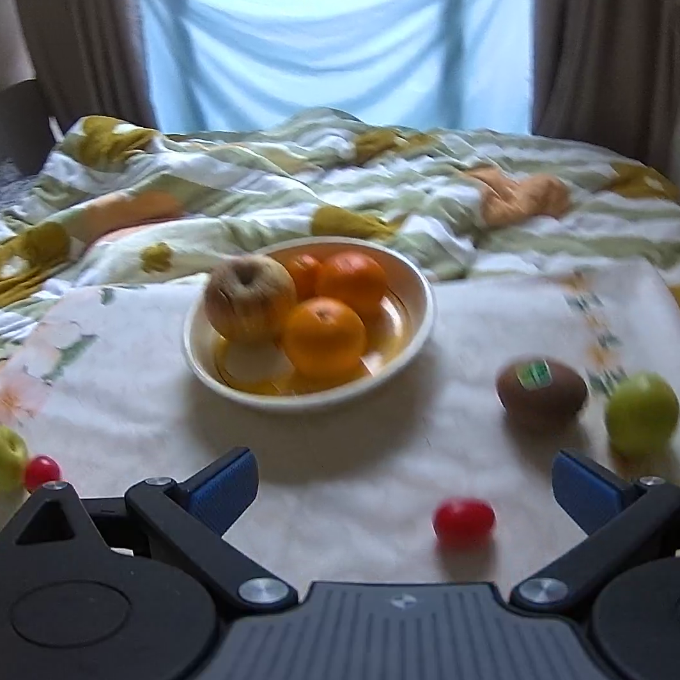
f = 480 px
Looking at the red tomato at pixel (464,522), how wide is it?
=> Measured across, the red tomato at pixel (464,522) comes to 33 millimetres.
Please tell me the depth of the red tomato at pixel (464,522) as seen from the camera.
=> The distance between the lens and the red tomato at pixel (464,522) is 239 millimetres.
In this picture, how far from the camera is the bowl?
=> The bowl is at a depth of 382 millimetres.
